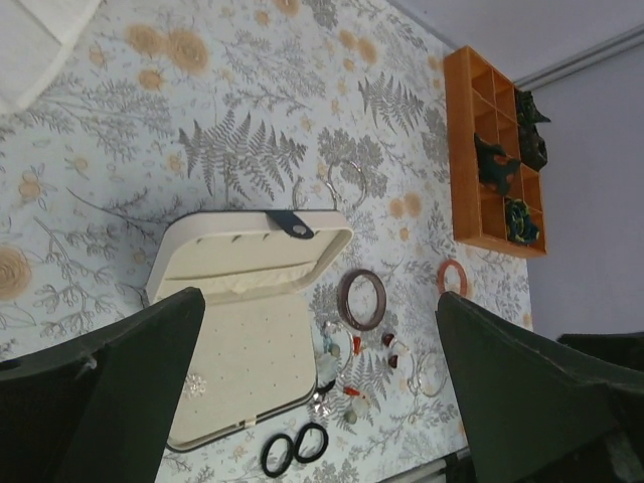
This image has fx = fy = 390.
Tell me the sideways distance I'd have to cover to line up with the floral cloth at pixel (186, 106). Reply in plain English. It comes to 5.2 inches to the left.
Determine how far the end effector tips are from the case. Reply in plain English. 7.4 inches.
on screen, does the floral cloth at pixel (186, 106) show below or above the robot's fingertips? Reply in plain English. In the photo, the floral cloth at pixel (186, 106) is above the robot's fingertips.
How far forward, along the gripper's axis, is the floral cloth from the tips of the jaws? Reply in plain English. Something like 10.7 inches.
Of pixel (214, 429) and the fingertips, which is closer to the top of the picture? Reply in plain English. The fingertips are closer to the top edge than pixel (214, 429).
